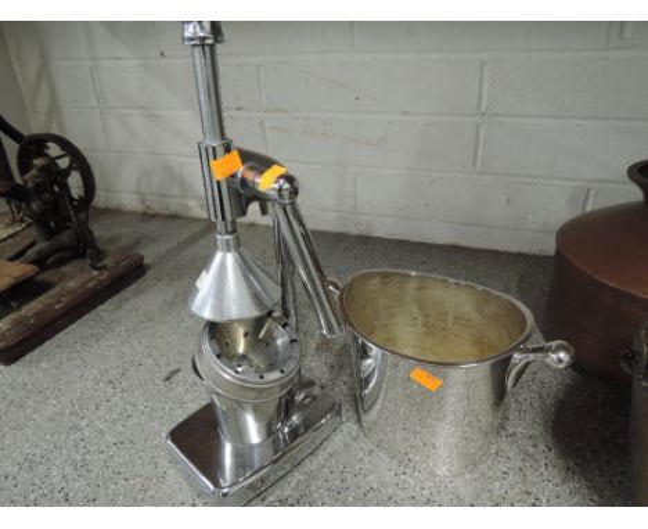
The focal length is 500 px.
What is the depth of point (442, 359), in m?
0.497
